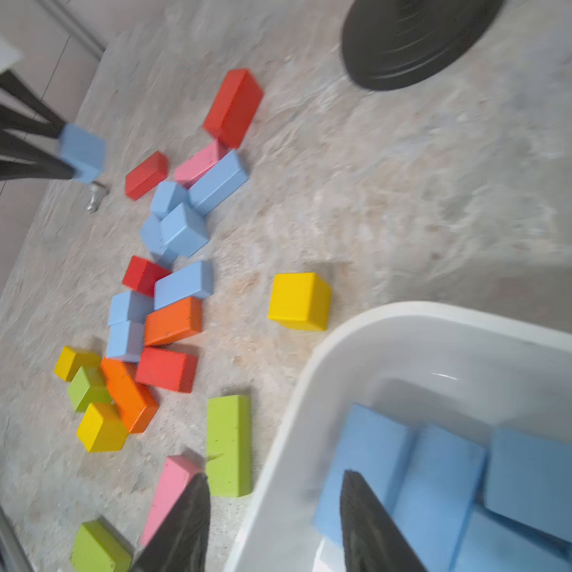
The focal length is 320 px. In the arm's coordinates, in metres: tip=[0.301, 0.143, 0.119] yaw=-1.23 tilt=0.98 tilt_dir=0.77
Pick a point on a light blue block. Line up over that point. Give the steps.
Light blue block: at (376, 439)
Going straight down, the gripper lands at: (379, 467)
Gap right in the picture ≈ 0.009 m
Gap up in the picture ≈ 0.014 m
Picture right, in the arm's axes = (cos(yaw), sin(yaw)) = (cos(-1.23), sin(-1.23)) = (0.334, -0.942)
Picture up, in the arm's axes = (-sin(yaw), cos(yaw)) = (0.942, 0.334)
Move = gap right × picture right + gap up × picture up = 0.009 × (0.334, -0.942) + 0.014 × (0.942, 0.334) = (0.016, -0.004) m
New position = tip + move = (0.301, 0.143) + (0.016, -0.004) = (0.317, 0.139) m
Length of the move = √(0.016² + (-0.004)²) = 0.016 m
Lined up to begin with (within 0.02 m)? 0.016 < 0.02, so yes
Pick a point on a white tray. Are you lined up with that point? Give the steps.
White tray: at (465, 370)
Going straight down, the gripper lands at: (379, 467)
Gap right in the picture ≈ 0.052 m
Gap up in the picture ≈ 0.044 m
Picture right, in the arm's axes = (cos(yaw), sin(yaw)) = (cos(-1.23), sin(-1.23)) = (0.334, -0.942)
Picture up, in the arm's axes = (-sin(yaw), cos(yaw)) = (0.942, 0.334)
Move = gap right × picture right + gap up × picture up = 0.052 × (0.334, -0.942) + 0.044 × (0.942, 0.334) = (0.059, -0.034) m
New position = tip + move = (0.301, 0.143) + (0.059, -0.034) = (0.360, 0.109) m
Length of the move = √(0.059² + (-0.034)²) = 0.068 m
Lined up (within 0.02 m)? 0.068 ≥ 0.02, so no
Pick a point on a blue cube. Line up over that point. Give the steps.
Blue cube: at (541, 475)
Going straight down, the gripper lands at: (379, 467)
Gap right in the picture ≈ 0.071 m
Gap up in the picture ≈ 0.002 m
Picture right, in the arm's axes = (cos(yaw), sin(yaw)) = (cos(-1.23), sin(-1.23)) = (0.334, -0.942)
Picture up, in the arm's axes = (-sin(yaw), cos(yaw)) = (0.942, 0.334)
Move = gap right × picture right + gap up × picture up = 0.071 × (0.334, -0.942) + 0.002 × (0.942, 0.334) = (0.026, -0.066) m
New position = tip + move = (0.301, 0.143) + (0.026, -0.066) = (0.327, 0.077) m
Length of the move = √(0.026² + (-0.066)²) = 0.071 m
Lined up to begin with (within 0.02 m)? 0.071 ≥ 0.02, so no
